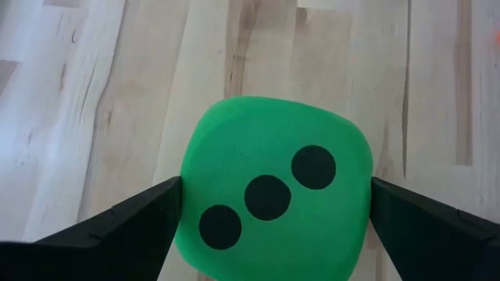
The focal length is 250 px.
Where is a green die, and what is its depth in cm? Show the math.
Position in the image: (276, 168)
Edge pixels: (183, 184), (369, 199)
Span in the image = √((369 - 183)² + (199 - 184)²) = 187 px
True span ≈ 7.6 cm
Depth = focal length × true span / span in the image = 250 × 7.6 / 187 = 10.2 cm
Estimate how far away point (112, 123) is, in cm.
17.7
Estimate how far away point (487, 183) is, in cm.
15.8
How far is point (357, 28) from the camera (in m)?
0.18
